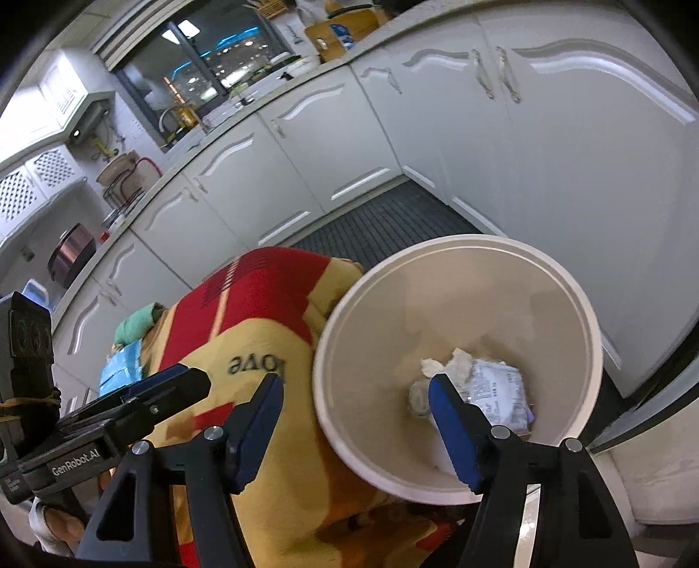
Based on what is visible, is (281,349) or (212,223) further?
(212,223)

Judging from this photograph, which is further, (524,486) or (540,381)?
(540,381)

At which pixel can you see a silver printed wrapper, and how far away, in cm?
(493, 385), 31.8 cm

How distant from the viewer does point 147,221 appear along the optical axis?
106.9 cm

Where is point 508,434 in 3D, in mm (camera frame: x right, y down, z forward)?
(51, 40, 70)

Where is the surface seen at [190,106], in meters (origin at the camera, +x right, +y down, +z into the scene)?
(-1.025, -1.298, 1.115)

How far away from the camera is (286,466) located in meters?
0.161

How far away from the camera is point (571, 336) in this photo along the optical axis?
7.49 inches

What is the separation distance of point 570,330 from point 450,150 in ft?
2.229

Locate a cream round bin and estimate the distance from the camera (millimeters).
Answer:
(459, 240), 278 millimeters

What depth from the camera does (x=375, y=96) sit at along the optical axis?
0.862 m

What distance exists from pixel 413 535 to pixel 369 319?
329mm

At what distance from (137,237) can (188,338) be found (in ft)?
4.390

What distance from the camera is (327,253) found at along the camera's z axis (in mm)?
1222

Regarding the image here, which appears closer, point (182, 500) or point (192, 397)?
point (192, 397)

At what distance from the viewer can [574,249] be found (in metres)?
0.375

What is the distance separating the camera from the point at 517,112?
0.308 m

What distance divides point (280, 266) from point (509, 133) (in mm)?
490

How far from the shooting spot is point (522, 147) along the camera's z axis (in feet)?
1.194
